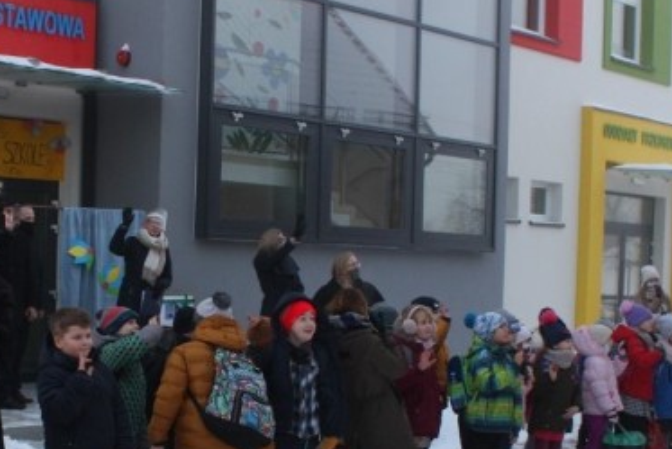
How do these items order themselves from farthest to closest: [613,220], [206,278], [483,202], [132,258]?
[613,220] → [483,202] → [206,278] → [132,258]

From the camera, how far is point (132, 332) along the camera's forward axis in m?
7.42

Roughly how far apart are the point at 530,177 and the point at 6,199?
9.40m

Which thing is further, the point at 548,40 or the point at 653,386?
the point at 548,40

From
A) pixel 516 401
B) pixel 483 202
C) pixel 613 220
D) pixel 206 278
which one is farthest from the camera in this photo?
pixel 613 220

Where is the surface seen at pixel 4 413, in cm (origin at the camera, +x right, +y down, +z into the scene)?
(-287, 164, 1181)

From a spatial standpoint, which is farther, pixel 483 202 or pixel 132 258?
pixel 483 202

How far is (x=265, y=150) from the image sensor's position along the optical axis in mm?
14609

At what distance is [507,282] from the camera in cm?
2003

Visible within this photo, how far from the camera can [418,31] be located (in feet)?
54.6

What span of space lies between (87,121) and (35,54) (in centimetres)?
98

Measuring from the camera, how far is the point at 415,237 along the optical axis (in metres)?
16.6

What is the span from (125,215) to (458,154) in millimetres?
6020

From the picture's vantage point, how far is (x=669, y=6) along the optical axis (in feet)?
78.2

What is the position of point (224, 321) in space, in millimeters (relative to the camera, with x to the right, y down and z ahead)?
(-590, 515, 7363)

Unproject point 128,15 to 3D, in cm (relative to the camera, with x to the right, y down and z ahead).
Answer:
(-205, -207, 1377)

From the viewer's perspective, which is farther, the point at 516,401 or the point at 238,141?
the point at 238,141

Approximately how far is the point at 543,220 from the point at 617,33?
3.95 m

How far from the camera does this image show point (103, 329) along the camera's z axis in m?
7.49

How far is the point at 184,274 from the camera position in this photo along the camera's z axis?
44.9 feet

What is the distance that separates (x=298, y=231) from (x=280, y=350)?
364 centimetres

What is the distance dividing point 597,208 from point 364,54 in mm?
7130

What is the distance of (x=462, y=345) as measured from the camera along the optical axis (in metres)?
17.1
